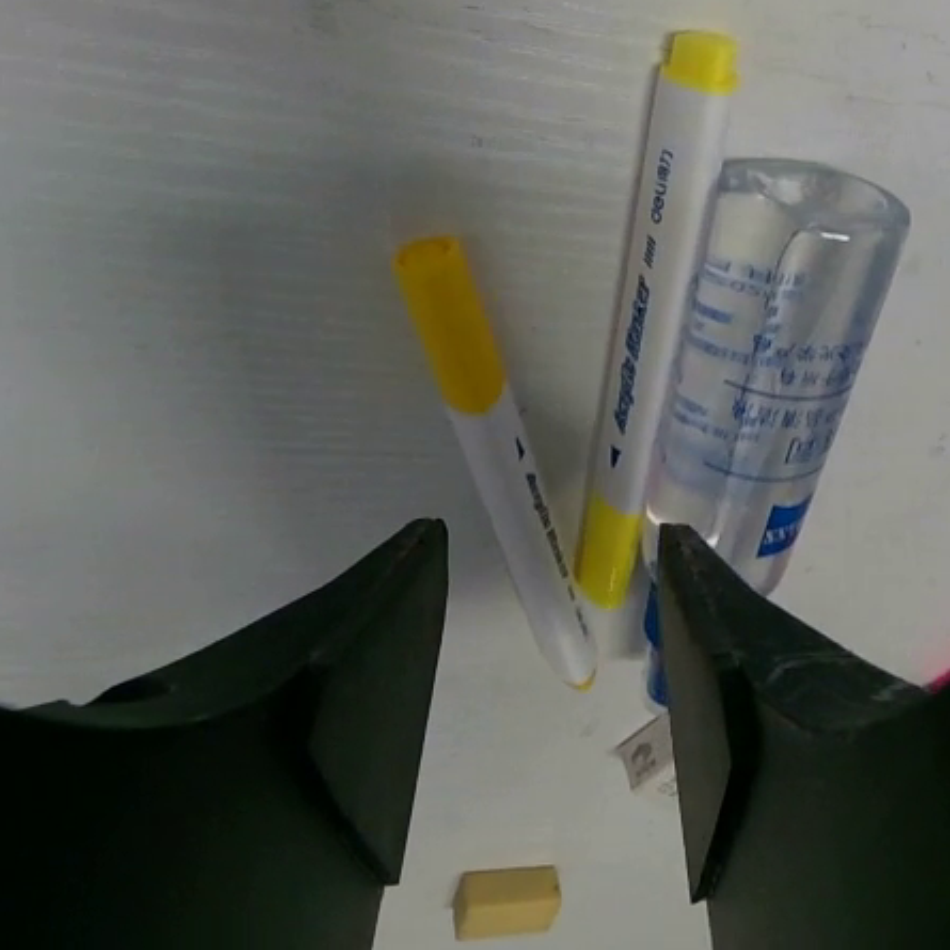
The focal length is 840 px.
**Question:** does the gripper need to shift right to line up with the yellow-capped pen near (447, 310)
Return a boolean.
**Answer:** false

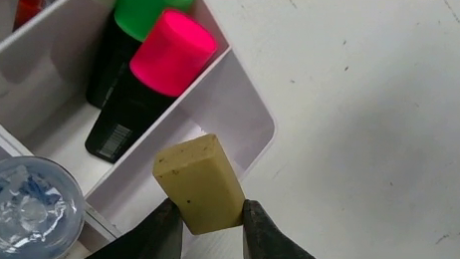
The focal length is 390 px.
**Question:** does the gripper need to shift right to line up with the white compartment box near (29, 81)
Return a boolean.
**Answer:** false

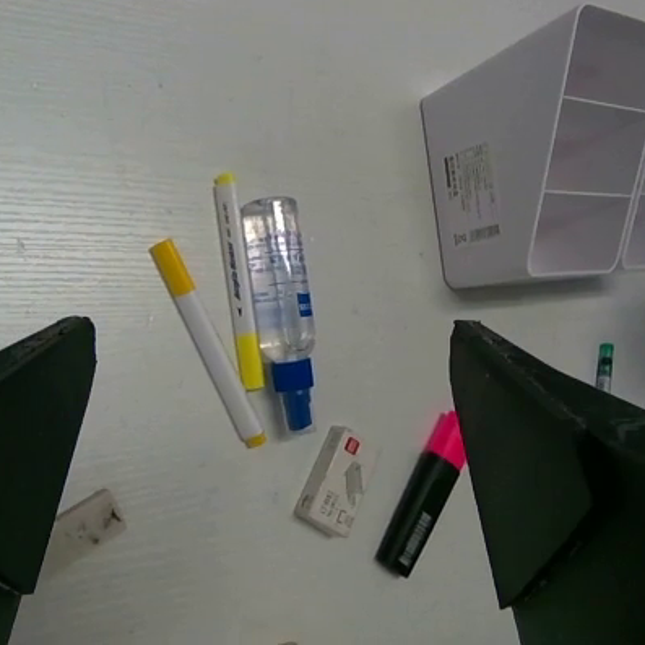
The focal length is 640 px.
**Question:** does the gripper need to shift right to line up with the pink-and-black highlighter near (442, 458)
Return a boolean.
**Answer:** true

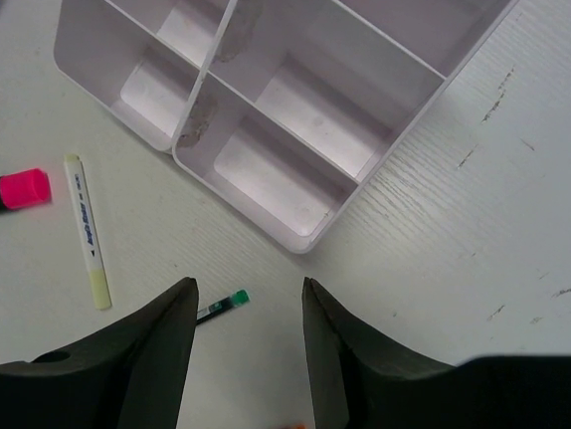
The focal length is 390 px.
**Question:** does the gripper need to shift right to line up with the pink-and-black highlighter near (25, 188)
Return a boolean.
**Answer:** false

